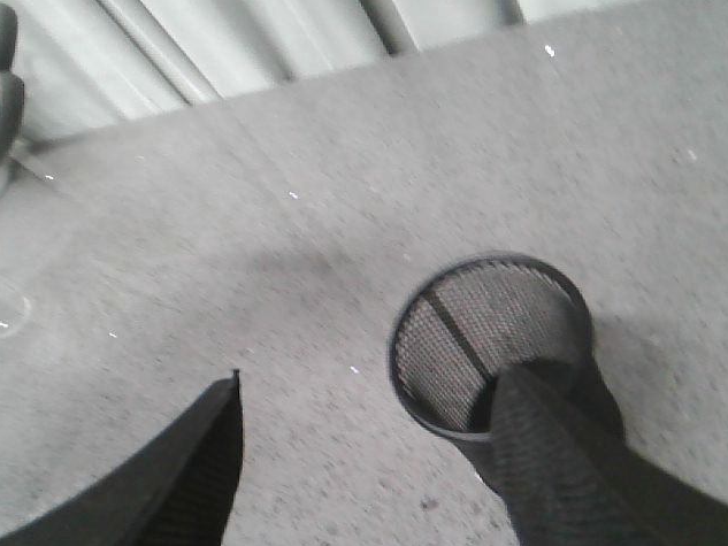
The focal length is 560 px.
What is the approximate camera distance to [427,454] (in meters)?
0.33

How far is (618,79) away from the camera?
439mm

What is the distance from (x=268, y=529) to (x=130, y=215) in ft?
1.57

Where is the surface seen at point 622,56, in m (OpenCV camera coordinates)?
(0.209, -0.174, 0.453)

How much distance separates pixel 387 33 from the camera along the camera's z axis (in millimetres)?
634

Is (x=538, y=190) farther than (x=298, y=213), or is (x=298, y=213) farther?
(x=298, y=213)

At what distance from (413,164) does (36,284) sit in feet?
1.66

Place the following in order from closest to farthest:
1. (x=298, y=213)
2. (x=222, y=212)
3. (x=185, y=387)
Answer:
(x=185, y=387) → (x=298, y=213) → (x=222, y=212)

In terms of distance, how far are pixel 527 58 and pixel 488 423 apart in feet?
1.16

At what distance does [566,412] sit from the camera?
0.302 ft

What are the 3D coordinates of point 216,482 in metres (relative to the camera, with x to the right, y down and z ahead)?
(-0.024, 0.034, 0.094)

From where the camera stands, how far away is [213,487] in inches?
3.62

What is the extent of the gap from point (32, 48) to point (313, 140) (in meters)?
0.52

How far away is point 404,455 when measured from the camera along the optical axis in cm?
33.3

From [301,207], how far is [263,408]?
0.21 metres

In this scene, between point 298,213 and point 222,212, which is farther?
point 222,212

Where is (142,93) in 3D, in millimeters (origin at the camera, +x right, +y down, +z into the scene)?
(-322, -261, 822)

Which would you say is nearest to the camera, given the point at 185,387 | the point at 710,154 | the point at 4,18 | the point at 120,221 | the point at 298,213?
the point at 4,18

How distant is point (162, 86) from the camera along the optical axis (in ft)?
2.63

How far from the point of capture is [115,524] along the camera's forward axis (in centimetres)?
6.7

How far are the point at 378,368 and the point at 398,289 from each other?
65 millimetres

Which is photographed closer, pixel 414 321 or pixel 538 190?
pixel 414 321

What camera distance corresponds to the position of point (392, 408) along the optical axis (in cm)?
35.5
